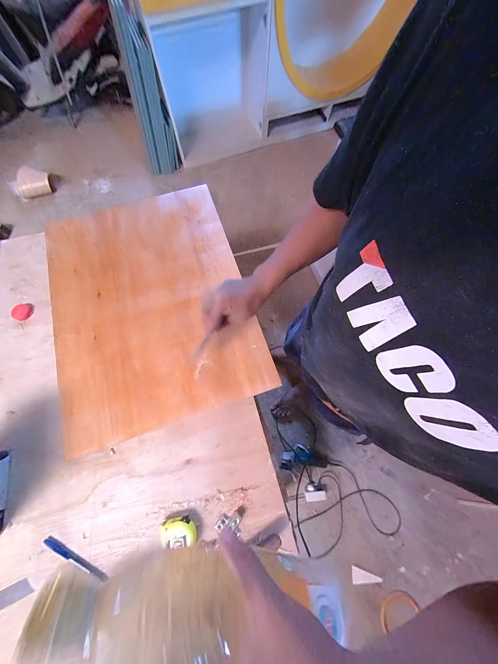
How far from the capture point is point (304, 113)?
1.796 meters

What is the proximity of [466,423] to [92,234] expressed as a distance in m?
0.885

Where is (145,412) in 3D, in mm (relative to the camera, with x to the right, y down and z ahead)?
(-243, 187, 512)

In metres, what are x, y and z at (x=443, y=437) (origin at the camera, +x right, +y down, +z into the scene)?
(0.177, 0.096, 0.199)

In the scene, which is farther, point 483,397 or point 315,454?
point 315,454

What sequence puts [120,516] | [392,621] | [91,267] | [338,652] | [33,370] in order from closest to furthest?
[338,652]
[120,516]
[33,370]
[91,267]
[392,621]

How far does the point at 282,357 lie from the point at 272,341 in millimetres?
145

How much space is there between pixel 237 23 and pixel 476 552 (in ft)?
9.895

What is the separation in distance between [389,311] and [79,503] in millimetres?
686

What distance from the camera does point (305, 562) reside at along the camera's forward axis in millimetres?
1087

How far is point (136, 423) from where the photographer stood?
19.85 inches

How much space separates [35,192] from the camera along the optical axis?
1852mm

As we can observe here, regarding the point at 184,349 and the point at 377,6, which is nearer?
the point at 184,349

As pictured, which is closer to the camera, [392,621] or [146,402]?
[146,402]

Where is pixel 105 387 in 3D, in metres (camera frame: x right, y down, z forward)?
(-0.348, 0.134, 0.530)

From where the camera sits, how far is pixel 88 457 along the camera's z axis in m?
0.495

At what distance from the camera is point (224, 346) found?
55.4 centimetres

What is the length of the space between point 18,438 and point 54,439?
0.288 ft

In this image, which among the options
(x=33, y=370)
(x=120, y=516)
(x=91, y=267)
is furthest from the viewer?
(x=91, y=267)

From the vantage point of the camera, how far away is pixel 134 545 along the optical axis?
445 millimetres

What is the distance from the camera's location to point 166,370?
54.5cm

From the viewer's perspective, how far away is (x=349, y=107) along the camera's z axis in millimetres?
1776

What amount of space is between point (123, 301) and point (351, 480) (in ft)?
4.738
